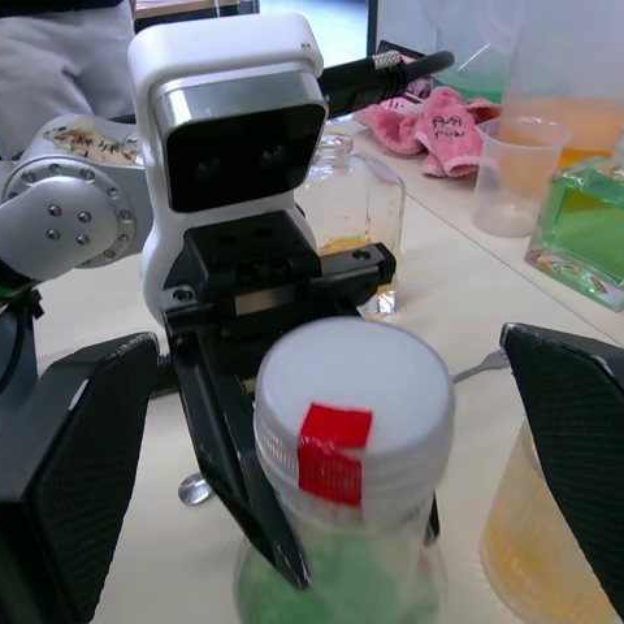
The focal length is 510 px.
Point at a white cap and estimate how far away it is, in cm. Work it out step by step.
Pixel: (362, 364)
Edge pixels: (254, 405), (453, 433)
Size in the image = sqrt((453 - 254)^2 + (433 - 405)^2) = 201 px
Real size ≈ 3.6 cm
Distance = focal length * real size / size in the image = 510 * 3.6 / 201 = 9.1 cm
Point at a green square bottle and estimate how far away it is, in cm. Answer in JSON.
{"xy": [615, 220], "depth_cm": 37.2}
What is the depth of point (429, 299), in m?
0.41
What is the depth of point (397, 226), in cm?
35.2
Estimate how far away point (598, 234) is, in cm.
38.5
